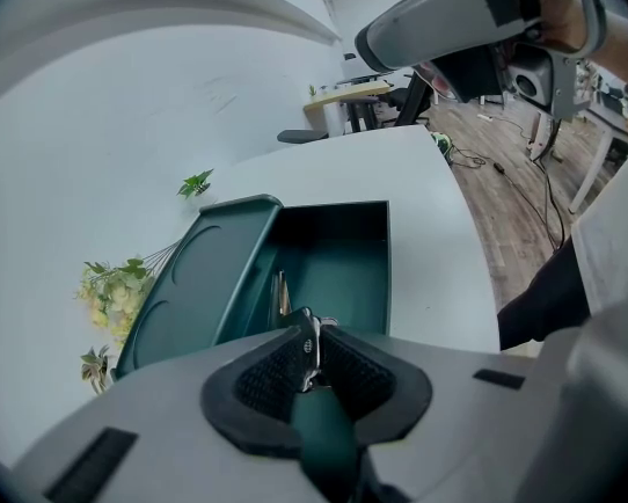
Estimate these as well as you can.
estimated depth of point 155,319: 14.0 cm
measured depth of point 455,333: 11.5 cm
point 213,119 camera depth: 44.2 cm
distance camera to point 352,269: 17.5 cm
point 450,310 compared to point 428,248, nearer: point 450,310
